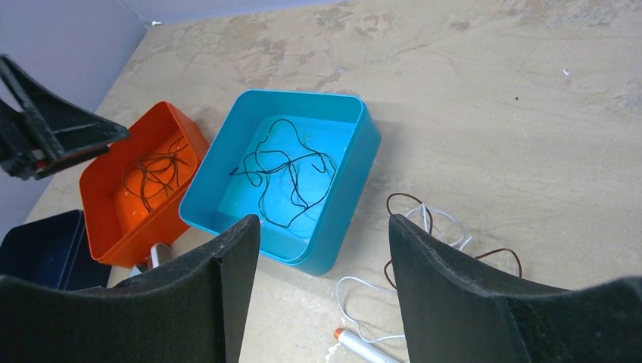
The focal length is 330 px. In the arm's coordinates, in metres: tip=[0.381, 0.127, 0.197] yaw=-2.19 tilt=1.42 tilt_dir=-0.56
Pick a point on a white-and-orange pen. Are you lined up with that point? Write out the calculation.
White-and-orange pen: pixel (364, 349)
Spot straight below the gripper: (408, 294)
Error right in the image: about -0.042 m
Error up in the image: about -0.044 m
Image right, in the arm's axes = (cos(yaw), sin(yaw)) = (cos(-2.19), sin(-2.19)) = (-0.580, -0.814)
Image up, in the arm's axes = (-sin(yaw), cos(yaw)) = (0.814, -0.580)
Move = error right * image right + error up * image up = -0.042 * (-0.580, -0.814) + (-0.044) * (0.814, -0.580) = (-0.011, 0.060) m
New position = tip + move = (0.381, 0.127) + (-0.011, 0.060) = (0.370, 0.187) m
Distance to move = sqrt((-0.011)^2 + 0.060^2) = 0.061 m
Lined up (within 0.02 m)? 0.061 >= 0.02, so no
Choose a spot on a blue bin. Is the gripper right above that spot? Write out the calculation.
Blue bin: pixel (331, 119)
Spot straight below the gripper: (408, 294)
Error right in the image: about -0.066 m
Error up in the image: about 0.215 m
Image right, in the arm's axes = (cos(yaw), sin(yaw)) = (cos(-2.19), sin(-2.19)) = (-0.580, -0.814)
Image up, in the arm's axes = (-sin(yaw), cos(yaw)) = (0.814, -0.580)
Move = error right * image right + error up * image up = -0.066 * (-0.580, -0.814) + 0.215 * (0.814, -0.580) = (0.213, -0.071) m
New position = tip + move = (0.381, 0.127) + (0.213, -0.071) = (0.594, 0.056) m
Distance to move = sqrt(0.213^2 + (-0.071)^2) = 0.225 m
Lined up (within 0.02 m)? 0.225 >= 0.02, so no
